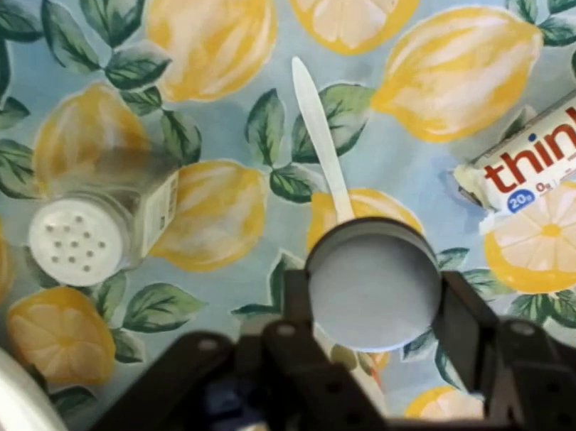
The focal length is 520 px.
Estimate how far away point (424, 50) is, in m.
0.28
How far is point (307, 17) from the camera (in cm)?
28.1
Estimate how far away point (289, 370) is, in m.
0.10
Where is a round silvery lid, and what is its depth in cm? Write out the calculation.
Position in the image: (372, 263)
Endpoints: (363, 218), (385, 350)
Size in pixels = sqrt((385 - 363)^2 + (350 - 218)^2) = 134 px
Real size: about 4.6 cm
Depth = focal length * real size / size in pixels = 520 * 4.6 / 134 = 17.9 cm
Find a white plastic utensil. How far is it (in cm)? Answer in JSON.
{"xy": [305, 89], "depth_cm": 29.5}
